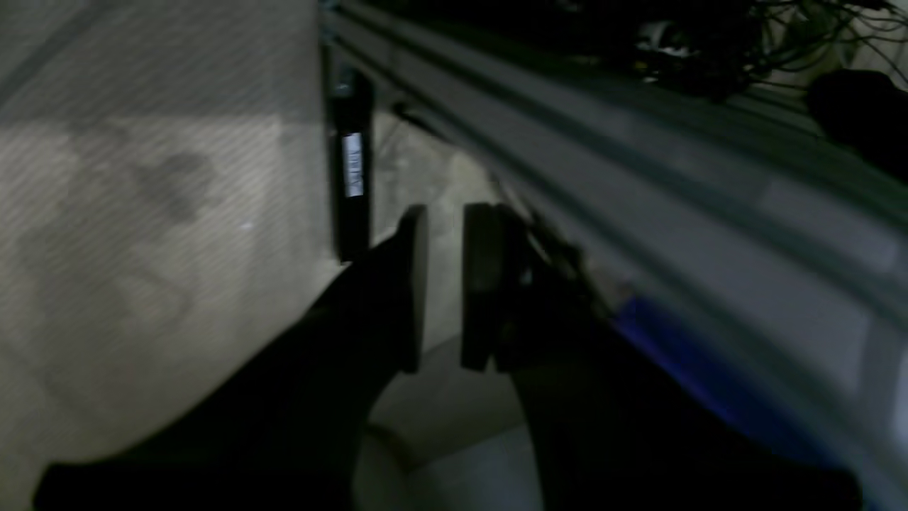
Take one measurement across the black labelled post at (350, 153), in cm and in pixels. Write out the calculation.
Physical size ≈ 6.1 cm
Opposite edges: (328, 155), (371, 153)
Size in the image = sqrt((371 - 328)^2 + (155 - 153)^2) = 43 px
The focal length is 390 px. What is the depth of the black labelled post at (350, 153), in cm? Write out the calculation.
Distance = focal length * physical size / size in the image = 390 * 6.1 / 43 = 55.3 cm
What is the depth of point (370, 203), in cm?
60.9
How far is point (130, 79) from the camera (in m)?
0.441
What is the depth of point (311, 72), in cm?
51.6
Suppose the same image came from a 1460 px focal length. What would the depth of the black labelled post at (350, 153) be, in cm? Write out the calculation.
Distance = focal length * physical size / size in the image = 1460 * 6.1 / 43 = 207.1 cm
